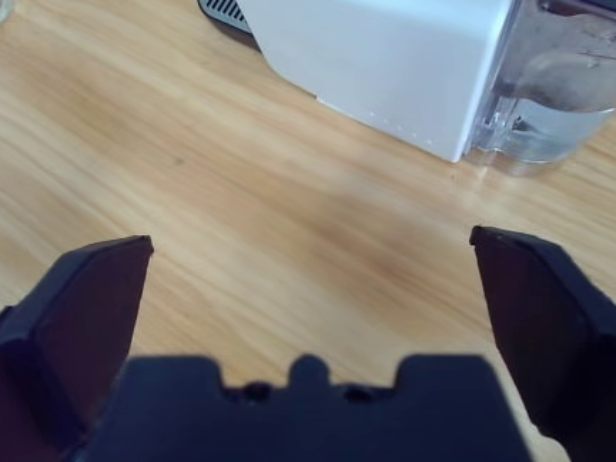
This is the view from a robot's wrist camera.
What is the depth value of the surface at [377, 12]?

21.5 cm

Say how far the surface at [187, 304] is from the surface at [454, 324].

20.6 cm

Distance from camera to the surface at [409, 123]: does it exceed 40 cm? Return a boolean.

false

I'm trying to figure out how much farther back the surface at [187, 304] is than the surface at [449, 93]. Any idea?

10.2 cm

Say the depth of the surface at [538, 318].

8.8 cm

